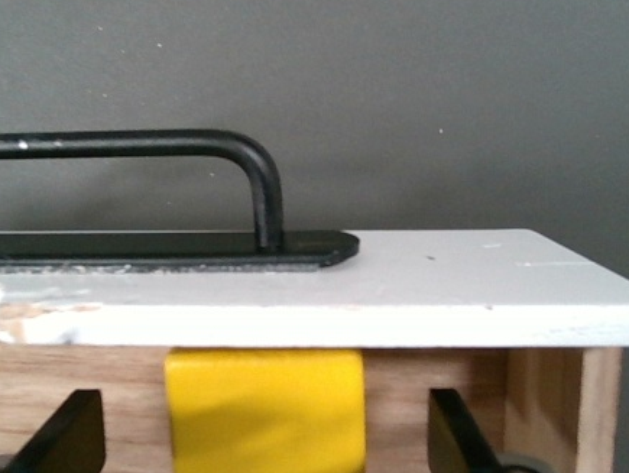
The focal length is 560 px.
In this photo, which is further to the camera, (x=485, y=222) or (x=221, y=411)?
(x=485, y=222)

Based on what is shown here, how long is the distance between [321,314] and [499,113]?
8.44 inches

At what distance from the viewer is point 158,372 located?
0.184 meters

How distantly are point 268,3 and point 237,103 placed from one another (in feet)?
0.170

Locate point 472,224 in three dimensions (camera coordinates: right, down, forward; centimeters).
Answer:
(8.4, -0.6, 30.2)

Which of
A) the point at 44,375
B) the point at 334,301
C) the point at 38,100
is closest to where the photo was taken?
the point at 334,301

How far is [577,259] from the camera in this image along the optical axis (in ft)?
0.497

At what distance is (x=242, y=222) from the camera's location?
0.300 meters

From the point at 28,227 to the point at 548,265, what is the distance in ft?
0.865

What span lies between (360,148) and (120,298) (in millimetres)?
197

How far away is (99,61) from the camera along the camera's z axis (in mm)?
279

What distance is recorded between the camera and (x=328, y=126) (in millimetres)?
289

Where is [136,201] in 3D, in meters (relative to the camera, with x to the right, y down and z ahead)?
(-0.096, -0.019, 0.296)

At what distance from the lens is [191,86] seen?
0.283m

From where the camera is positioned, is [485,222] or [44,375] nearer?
[44,375]

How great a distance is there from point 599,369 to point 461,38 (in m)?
0.195

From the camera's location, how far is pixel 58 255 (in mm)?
135

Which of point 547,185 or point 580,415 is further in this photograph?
point 547,185

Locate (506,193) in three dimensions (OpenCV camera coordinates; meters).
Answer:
(0.101, -0.023, 0.298)

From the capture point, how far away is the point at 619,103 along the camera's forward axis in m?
0.289

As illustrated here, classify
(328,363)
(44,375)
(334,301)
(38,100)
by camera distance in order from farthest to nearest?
(38,100)
(44,375)
(328,363)
(334,301)

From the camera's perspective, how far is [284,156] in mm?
292
